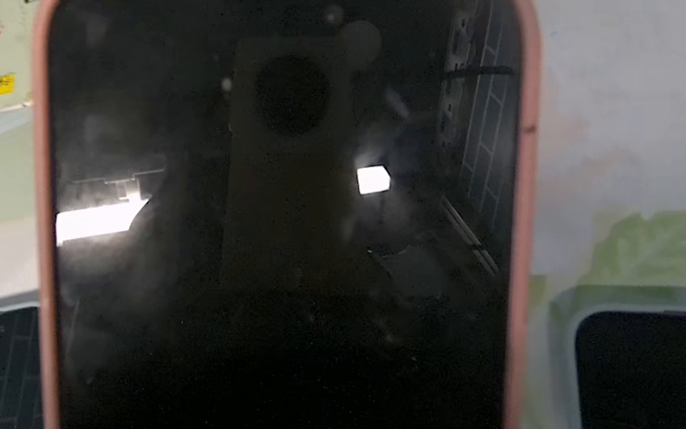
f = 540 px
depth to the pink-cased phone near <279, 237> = 8 cm
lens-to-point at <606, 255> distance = 22 cm
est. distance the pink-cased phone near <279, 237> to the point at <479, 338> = 3 cm
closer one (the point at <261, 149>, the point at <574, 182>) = The point at <261, 149>
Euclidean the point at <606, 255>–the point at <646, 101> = 6 cm
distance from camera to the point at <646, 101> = 23 cm
